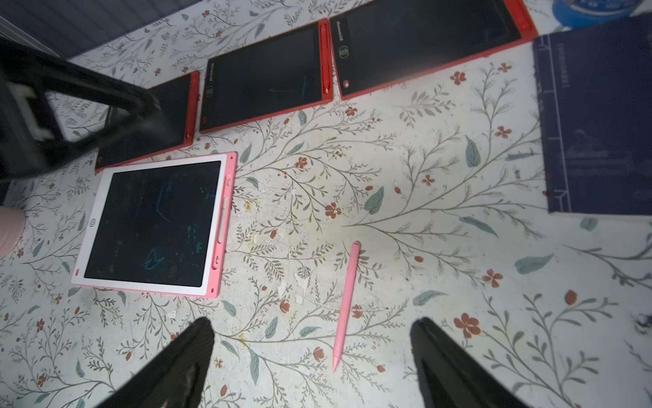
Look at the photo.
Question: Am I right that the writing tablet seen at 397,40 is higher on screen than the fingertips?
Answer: Yes.

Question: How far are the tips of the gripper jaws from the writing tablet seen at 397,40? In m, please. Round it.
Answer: Right now, the writing tablet seen at 397,40 is 0.34 m from the gripper tips.

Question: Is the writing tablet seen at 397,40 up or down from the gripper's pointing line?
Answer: To aim directly at the writing tablet seen at 397,40, the end effector must shift, in its own frame, up.

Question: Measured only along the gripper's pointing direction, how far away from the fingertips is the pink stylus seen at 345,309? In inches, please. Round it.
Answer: The approach depth from the fingertips to the pink stylus seen at 345,309 is about 4 in.

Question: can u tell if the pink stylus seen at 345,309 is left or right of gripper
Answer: Measured against the claw, the pink stylus seen at 345,309 lies right.

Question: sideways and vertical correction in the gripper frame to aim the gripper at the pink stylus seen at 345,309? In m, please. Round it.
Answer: In the gripper's own frame, pointing the fingers straight at the pink stylus seen at 345,309 calls for a shift of 0.03 m right and 0.11 m down.

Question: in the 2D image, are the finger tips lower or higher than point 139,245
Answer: In the 2D image, the finger tips appear lower than point 139,245.

